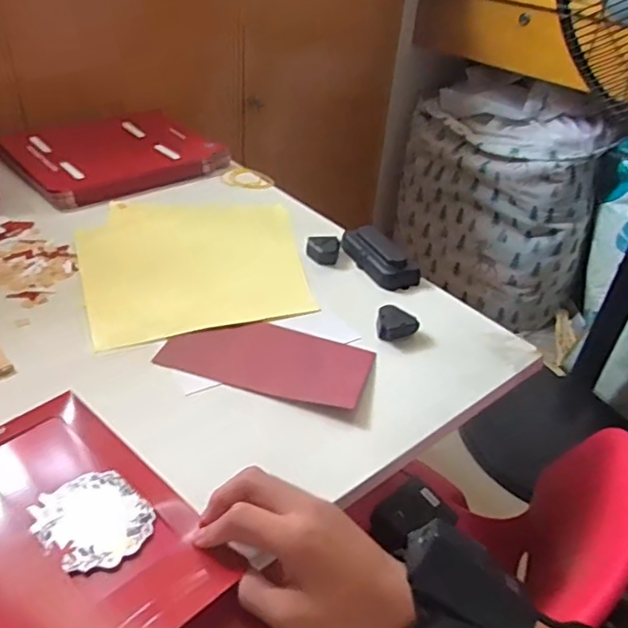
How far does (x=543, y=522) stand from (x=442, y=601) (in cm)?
39.4

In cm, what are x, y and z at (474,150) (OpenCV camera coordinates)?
(37.9, -38.6, 133.2)

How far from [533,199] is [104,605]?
4.012 feet

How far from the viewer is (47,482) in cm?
36.3

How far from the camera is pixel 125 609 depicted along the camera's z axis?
1.013 ft

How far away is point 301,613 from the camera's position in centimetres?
30.3

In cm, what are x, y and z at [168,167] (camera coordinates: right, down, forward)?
(-19.8, -20.0, 77.8)

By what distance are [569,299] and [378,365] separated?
3.721 ft

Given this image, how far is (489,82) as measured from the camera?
1.341m

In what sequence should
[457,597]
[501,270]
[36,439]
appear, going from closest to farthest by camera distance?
[457,597] < [36,439] < [501,270]

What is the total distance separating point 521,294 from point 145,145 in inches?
39.27

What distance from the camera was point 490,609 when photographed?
0.288 metres

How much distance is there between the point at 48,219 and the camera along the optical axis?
66.4cm

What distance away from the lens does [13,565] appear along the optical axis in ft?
1.037

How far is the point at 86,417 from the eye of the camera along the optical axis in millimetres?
417

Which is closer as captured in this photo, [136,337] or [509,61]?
[136,337]

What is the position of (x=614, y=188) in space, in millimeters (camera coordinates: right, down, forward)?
(690, -287, 1283)

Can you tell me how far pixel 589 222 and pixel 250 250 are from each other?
0.982 metres

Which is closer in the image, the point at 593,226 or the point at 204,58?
the point at 204,58

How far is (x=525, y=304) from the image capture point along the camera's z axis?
4.715 ft

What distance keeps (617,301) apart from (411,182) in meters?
0.630

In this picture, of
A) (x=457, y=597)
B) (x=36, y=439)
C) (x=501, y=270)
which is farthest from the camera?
(x=501, y=270)

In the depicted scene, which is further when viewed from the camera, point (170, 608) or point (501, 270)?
point (501, 270)
